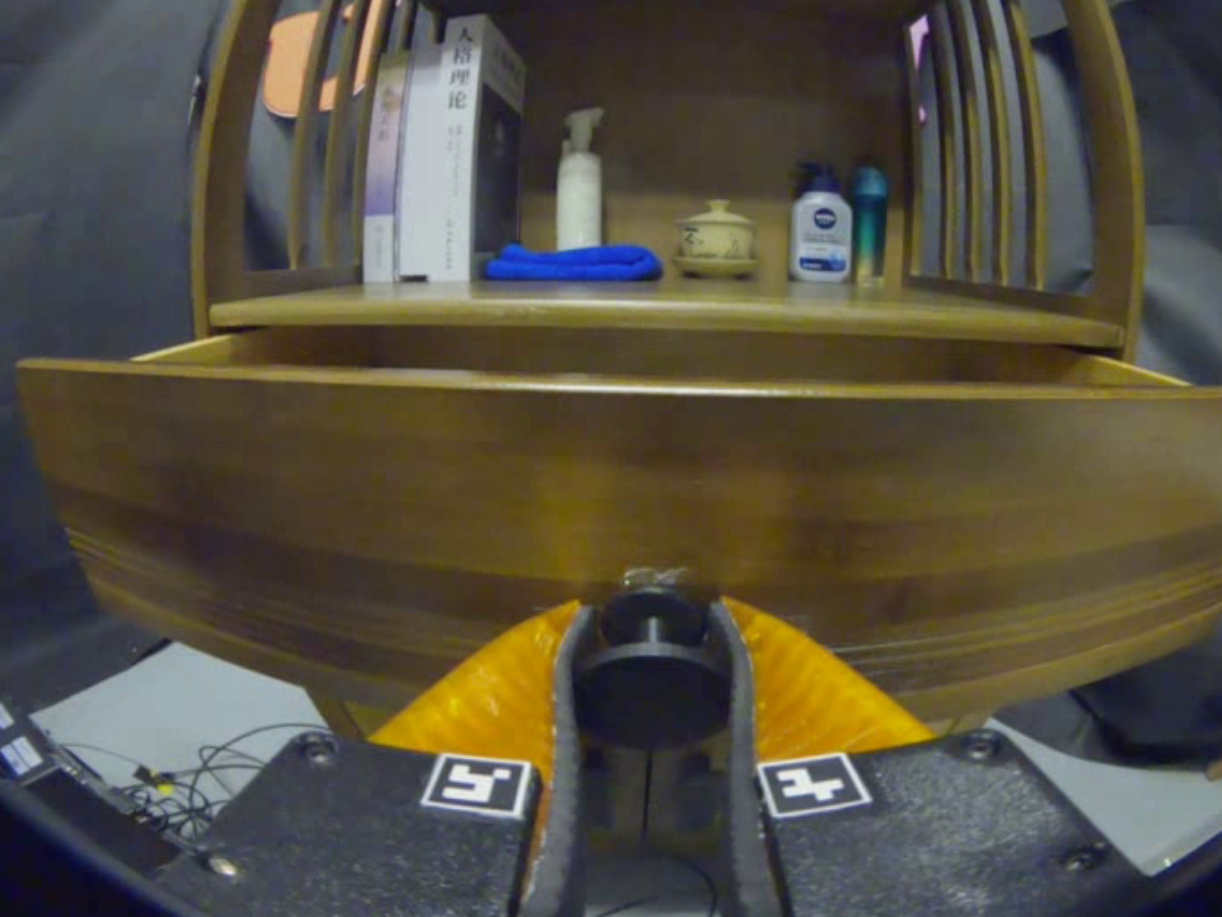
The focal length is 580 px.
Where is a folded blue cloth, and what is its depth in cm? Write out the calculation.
Pixel: (573, 261)
Endpoints: (488, 262), (661, 262)
Apparent size = 661 - 488 = 173 px
Real size ≈ 14.1 cm
Depth = focal length * real size / apparent size = 580 * 14.1 / 173 = 47.3 cm
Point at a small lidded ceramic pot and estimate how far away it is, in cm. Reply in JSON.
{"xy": [716, 237], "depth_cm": 50.9}
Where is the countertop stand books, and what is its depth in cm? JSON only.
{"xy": [438, 155], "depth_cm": 40.9}
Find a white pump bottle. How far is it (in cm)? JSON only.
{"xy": [580, 182], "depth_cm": 53.1}
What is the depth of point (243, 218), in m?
0.276
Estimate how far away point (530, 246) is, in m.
0.598
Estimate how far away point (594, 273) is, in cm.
44.7
